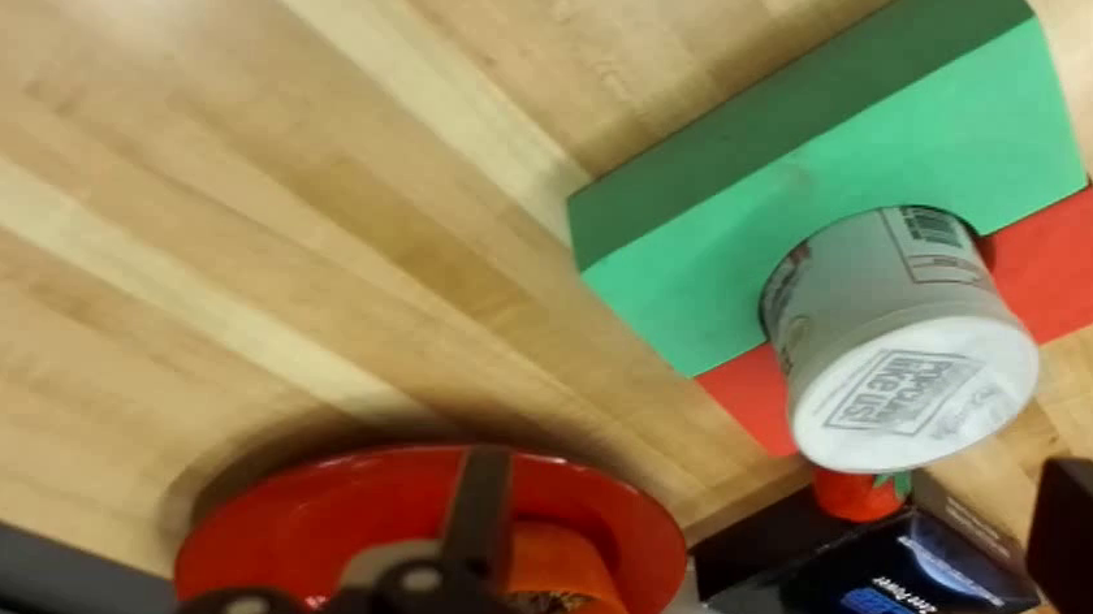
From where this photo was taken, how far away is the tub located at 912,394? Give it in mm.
Around 304 millimetres
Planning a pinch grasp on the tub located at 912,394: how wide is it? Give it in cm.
Around 7.2 centimetres
